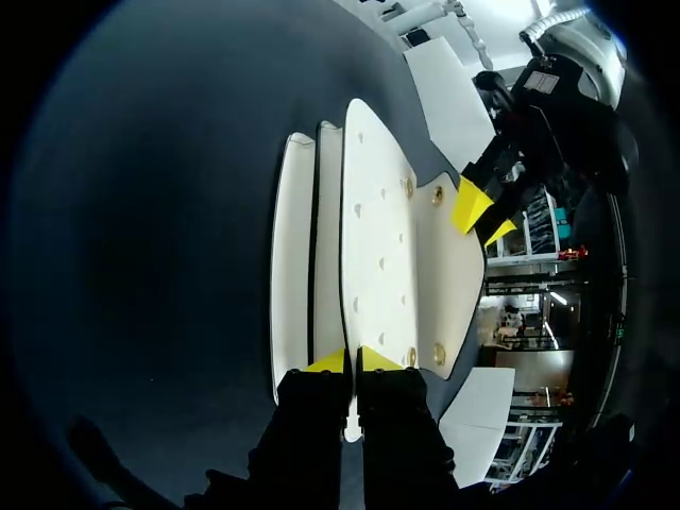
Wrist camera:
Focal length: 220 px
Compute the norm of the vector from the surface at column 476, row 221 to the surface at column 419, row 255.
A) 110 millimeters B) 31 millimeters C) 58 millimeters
C
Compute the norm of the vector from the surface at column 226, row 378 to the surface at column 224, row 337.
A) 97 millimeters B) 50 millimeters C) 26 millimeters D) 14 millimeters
C
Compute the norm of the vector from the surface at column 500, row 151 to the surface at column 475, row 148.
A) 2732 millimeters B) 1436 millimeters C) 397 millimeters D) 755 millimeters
C
